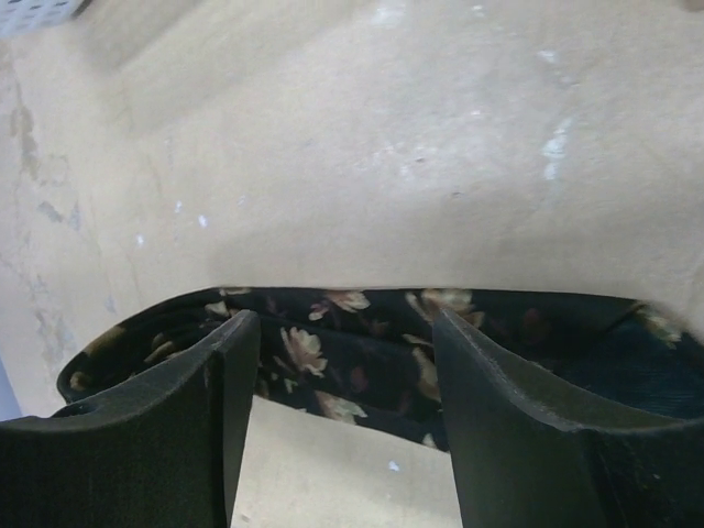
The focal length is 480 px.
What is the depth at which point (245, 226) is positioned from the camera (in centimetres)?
24.7

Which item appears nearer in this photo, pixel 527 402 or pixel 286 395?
pixel 527 402

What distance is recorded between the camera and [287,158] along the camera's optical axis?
0.713 feet

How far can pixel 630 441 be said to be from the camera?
46 millimetres

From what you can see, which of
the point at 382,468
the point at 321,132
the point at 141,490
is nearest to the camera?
the point at 141,490

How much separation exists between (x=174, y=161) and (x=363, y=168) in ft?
0.420

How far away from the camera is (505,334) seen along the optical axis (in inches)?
6.72

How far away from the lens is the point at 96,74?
0.288 metres

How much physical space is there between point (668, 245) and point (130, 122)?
0.905 ft

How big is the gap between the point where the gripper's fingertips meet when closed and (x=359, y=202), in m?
0.067

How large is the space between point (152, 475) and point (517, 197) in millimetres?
136

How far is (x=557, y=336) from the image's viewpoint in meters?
0.161

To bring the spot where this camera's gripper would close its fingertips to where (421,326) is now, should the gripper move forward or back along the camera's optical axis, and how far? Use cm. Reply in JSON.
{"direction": "forward", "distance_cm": 4.3}

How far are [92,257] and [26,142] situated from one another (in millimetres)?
108

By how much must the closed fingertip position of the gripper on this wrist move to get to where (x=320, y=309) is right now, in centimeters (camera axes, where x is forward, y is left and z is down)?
(7.4, 1.3, 0.4)

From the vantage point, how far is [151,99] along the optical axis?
263mm

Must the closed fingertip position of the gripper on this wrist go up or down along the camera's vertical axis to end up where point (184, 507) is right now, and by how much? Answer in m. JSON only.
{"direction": "down", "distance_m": 0.025}

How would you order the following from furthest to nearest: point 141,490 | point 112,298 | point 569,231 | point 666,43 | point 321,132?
point 112,298
point 321,132
point 569,231
point 666,43
point 141,490

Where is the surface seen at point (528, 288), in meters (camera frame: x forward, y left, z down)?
(0.168, -0.062, 0.009)

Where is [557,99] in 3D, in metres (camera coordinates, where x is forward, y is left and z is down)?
(0.146, -0.063, -0.050)

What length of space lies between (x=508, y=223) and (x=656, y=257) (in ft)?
0.149

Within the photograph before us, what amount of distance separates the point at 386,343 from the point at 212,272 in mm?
122

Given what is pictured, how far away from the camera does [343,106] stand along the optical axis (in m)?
0.192

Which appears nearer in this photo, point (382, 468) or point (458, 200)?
point (458, 200)

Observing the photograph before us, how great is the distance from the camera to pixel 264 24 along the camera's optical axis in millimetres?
203

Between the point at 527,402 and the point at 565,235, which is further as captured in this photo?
the point at 565,235

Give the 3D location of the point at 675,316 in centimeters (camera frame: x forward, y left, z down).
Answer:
(14.3, -9.8, 1.6)
